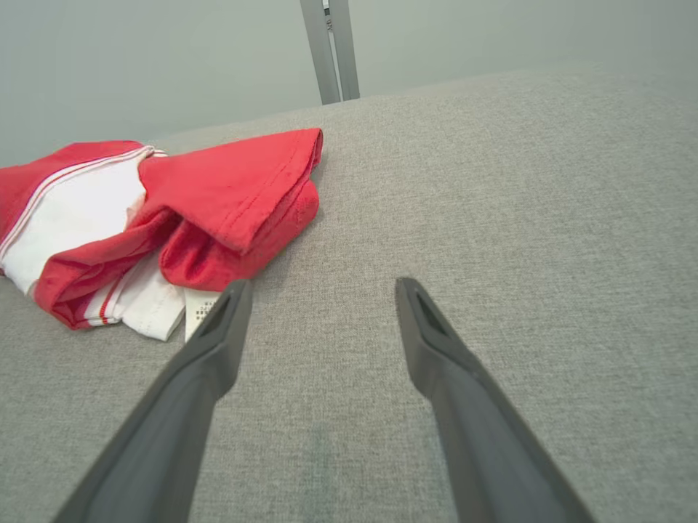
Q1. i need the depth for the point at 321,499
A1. Approximately 5.5 inches

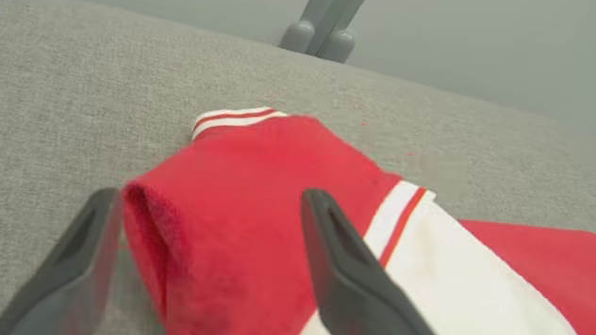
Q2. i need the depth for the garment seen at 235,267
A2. Approximately 5.6 inches

